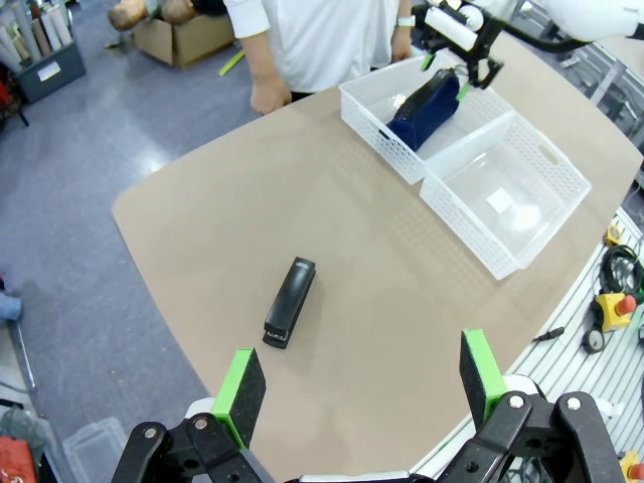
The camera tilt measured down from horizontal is 62°.
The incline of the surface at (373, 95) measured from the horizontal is 81°.
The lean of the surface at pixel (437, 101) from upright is 15°.
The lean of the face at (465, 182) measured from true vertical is 90°.
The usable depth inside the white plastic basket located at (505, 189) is 72 millimetres.
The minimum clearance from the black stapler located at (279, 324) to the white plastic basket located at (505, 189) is 216 millimetres.
